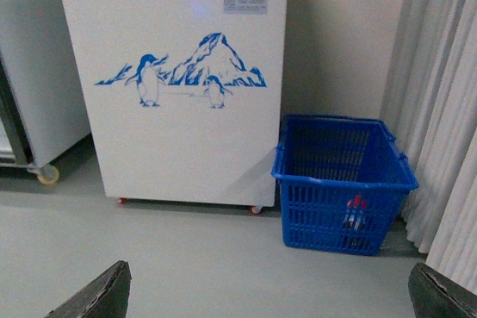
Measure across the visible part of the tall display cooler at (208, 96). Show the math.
Actual size ≈ 52.1 cm
Endpoints: (84, 96), (280, 96)
Apparent size = 280 - 84 = 196 px
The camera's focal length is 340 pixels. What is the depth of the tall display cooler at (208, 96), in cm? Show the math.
Depth = focal length * actual size / apparent size = 340 * 52.1 / 196 = 90.4 cm
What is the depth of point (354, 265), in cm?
91.2
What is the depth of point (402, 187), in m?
0.766
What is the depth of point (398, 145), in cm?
105.4
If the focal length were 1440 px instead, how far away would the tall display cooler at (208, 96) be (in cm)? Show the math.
Depth = focal length * actual size / apparent size = 1440 * 52.1 / 196 = 382.8 cm
